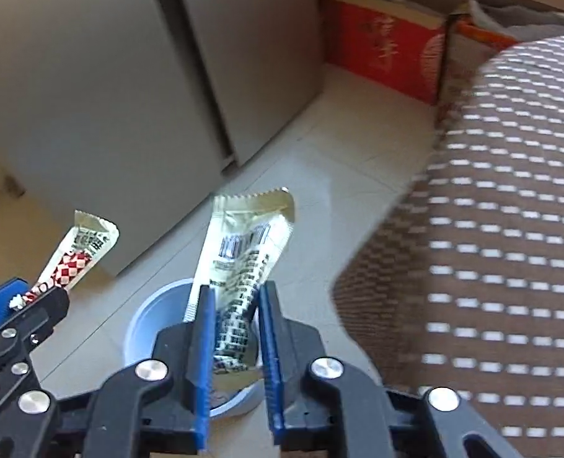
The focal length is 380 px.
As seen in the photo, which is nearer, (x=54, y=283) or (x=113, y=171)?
(x=54, y=283)

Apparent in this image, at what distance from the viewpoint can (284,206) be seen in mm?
138

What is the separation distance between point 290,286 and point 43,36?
717 millimetres

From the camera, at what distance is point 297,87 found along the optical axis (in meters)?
1.07

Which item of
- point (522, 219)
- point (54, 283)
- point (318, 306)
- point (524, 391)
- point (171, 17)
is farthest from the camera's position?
point (318, 306)

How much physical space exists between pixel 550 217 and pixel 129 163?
0.76 meters

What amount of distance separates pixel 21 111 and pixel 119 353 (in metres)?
0.59

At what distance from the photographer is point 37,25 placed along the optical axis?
1.430ft

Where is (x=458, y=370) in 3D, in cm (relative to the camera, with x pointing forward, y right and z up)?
(11.6, 6.1, -4.9)

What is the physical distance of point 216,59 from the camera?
774 mm

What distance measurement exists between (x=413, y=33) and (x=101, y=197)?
94.8 centimetres

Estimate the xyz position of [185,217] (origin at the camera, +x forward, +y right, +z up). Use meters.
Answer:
(1.014, -0.260, 0.031)

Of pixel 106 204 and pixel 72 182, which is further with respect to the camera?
pixel 106 204

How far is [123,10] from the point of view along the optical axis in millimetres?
542

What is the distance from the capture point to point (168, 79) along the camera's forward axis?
2.317 ft

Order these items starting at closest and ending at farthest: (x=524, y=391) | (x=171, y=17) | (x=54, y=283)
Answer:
(x=524, y=391)
(x=54, y=283)
(x=171, y=17)

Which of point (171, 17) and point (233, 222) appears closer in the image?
point (233, 222)

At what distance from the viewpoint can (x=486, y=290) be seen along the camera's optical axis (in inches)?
5.05

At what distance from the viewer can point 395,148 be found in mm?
1068

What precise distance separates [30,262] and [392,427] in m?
1.22

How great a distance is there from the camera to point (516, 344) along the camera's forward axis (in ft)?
0.38

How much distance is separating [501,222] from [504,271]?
0.074ft

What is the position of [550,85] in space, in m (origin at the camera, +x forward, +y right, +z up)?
(0.180, 0.168, 0.081)
